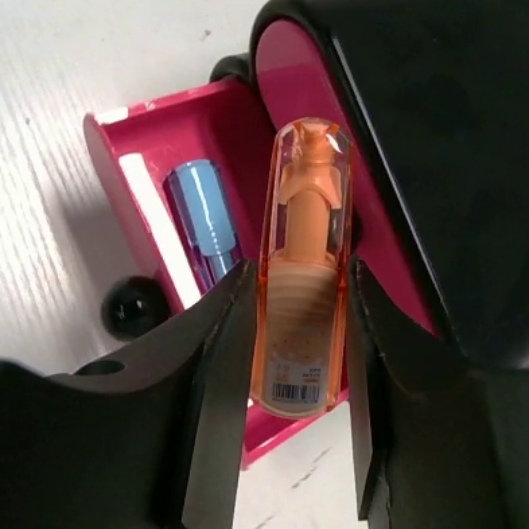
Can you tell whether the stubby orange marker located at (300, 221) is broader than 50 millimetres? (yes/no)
no
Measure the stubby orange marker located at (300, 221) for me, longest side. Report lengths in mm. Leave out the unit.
81
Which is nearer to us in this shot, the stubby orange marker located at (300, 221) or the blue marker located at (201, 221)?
stubby orange marker
